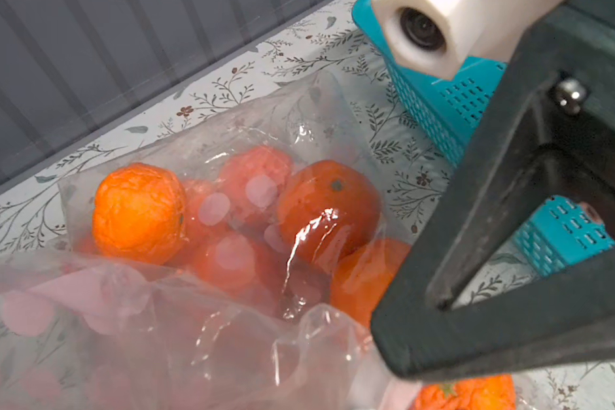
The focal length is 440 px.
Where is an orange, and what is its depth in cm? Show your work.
Location: (140, 199)
Endpoints: (93, 212), (184, 214)
Size in the image = √((184 − 93)² + (214 − 212)²) = 91 px
Actual size ≈ 5.7 cm
Depth = focal length × actual size ÷ size in the image = 440 × 5.7 ÷ 91 = 27.6 cm
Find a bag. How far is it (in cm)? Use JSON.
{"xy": [250, 199], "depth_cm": 33.8}
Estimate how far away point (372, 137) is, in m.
0.447
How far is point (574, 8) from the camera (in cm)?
9.6
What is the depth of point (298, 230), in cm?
28.1
